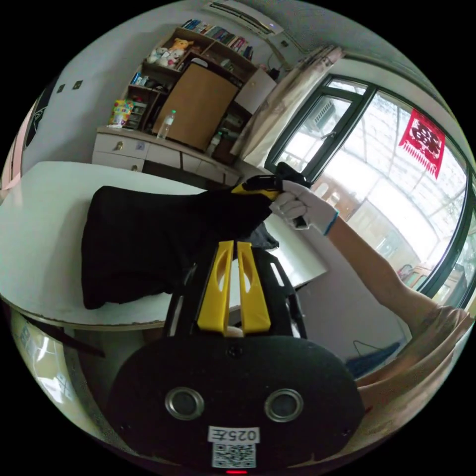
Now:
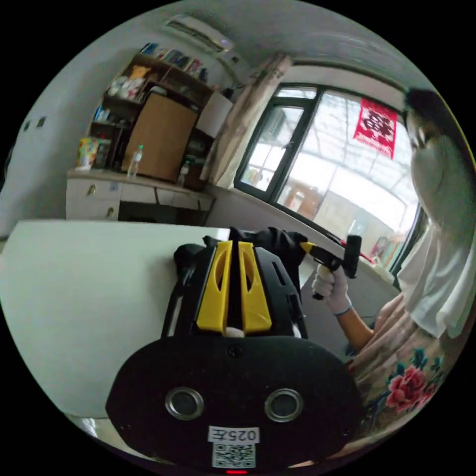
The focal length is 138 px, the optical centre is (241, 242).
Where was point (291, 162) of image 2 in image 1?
[330, 155]
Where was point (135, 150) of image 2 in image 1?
[167, 114]
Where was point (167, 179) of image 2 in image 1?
[196, 147]
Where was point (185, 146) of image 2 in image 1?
[220, 118]
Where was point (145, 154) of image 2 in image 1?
[177, 119]
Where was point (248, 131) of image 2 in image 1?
[287, 111]
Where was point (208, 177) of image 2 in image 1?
[239, 152]
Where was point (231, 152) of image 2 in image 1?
[266, 131]
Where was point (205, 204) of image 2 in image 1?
[231, 179]
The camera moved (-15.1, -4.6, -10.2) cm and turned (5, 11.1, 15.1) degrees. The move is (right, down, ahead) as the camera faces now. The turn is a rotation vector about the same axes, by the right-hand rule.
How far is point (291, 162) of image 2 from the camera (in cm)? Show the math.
Same point in image 1: (330, 155)
Lens distortion: too large to triangulate
Depth by eye ~ 138.3 cm
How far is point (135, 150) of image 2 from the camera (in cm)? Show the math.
Same point in image 1: (167, 114)
Lens distortion: too large to triangulate
Depth by eye ~ 88.9 cm
